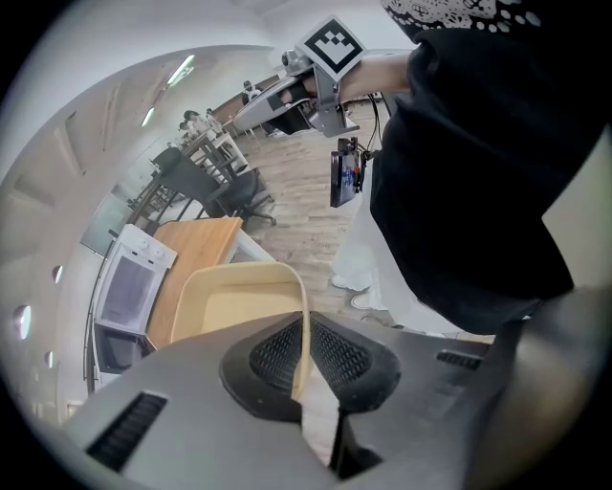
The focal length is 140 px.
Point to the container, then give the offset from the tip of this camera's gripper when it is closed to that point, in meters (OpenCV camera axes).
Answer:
[240,301], offset (-0.085, 0.016, 0.052)

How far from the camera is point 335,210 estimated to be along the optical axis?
4.336 ft

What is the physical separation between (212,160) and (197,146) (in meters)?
0.286

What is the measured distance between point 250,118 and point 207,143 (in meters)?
1.901

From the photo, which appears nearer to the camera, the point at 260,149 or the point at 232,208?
the point at 232,208

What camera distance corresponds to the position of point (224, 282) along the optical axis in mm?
171

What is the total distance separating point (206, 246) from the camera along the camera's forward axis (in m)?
0.495

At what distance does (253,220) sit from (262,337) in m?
1.703

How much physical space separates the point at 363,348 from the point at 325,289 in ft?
3.252

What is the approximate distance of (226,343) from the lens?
6.2cm

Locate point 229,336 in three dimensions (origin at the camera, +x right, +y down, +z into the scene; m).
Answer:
(-0.041, 0.051, 0.068)

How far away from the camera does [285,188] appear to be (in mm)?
1745

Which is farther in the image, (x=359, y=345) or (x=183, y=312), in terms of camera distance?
(x=183, y=312)

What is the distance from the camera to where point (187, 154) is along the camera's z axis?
1.116 meters

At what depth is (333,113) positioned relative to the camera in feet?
0.527

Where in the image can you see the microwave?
(129,288)

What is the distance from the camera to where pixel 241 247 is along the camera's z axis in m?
0.573

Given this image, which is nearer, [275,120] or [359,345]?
[359,345]

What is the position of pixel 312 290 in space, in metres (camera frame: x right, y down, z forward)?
(0.061, 0.333, 1.036)
